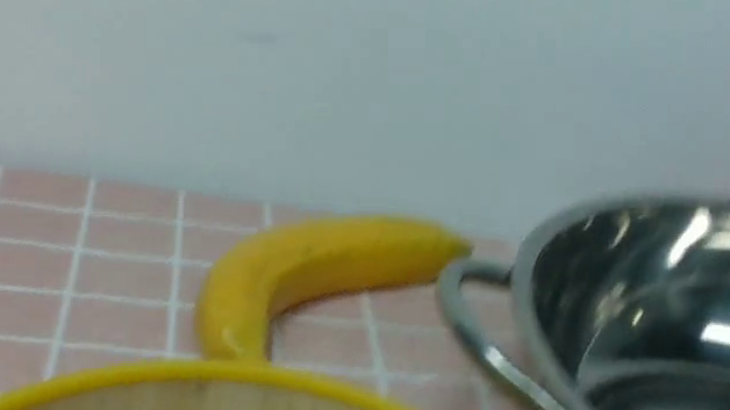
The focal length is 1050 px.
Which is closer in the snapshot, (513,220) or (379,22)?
(379,22)

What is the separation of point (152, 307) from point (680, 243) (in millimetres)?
234

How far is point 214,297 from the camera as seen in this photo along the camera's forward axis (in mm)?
405

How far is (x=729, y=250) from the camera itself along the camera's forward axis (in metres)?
0.476

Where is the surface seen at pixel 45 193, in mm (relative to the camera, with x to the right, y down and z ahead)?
(-151, -5, 500)

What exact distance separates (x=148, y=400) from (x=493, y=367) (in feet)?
0.354

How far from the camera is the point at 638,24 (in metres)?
0.538

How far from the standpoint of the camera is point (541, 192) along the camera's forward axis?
573mm

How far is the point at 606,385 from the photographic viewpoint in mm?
437

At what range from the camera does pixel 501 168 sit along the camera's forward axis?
563 millimetres

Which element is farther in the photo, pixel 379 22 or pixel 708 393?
pixel 379 22

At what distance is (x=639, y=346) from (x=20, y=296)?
0.262 metres

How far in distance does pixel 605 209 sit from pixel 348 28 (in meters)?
0.154

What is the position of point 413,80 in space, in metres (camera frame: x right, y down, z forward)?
(0.024, -0.062, 0.533)

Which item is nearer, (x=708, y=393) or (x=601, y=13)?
(x=708, y=393)

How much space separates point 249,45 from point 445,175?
125 mm

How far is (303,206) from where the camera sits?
558 mm

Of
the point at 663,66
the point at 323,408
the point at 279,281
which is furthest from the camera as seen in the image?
the point at 663,66

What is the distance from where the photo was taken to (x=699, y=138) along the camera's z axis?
573 mm

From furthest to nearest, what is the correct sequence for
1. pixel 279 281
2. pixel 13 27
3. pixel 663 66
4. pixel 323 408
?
pixel 663 66 > pixel 13 27 > pixel 279 281 > pixel 323 408

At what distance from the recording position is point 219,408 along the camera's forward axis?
32.8cm

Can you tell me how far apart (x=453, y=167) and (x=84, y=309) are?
22.1 centimetres

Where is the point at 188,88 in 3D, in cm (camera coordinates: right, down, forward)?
(-8.6, -5.7, 51.9)
